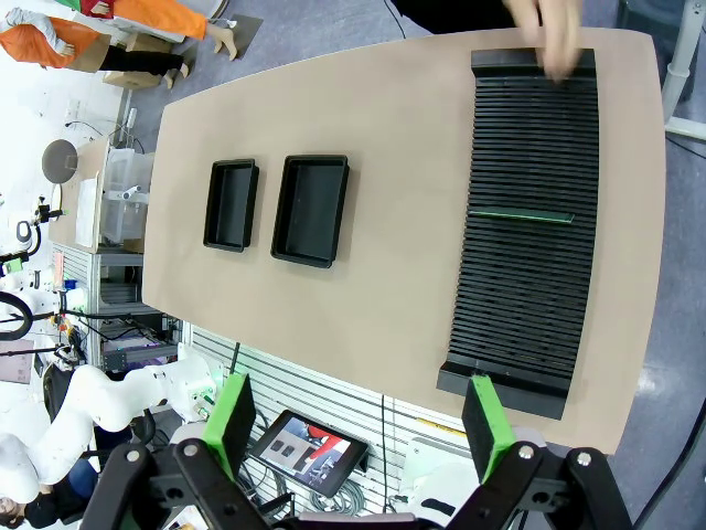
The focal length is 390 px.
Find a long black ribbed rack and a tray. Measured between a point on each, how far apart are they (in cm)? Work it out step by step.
Long black ribbed rack: pixel (533, 193), depth ≈ 47.1 cm
Tray: pixel (312, 193), depth ≈ 70.1 cm
Gap across the image ≈ 31.1 cm
Depth gap = 70.1 - 47.1 = 23.0 cm
Distance = √(gap across the image² + depth gap²) = √(31.1² + 23.0²) = 38.7 cm
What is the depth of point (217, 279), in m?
0.856
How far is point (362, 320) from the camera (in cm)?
64.6
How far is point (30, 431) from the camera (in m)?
2.265
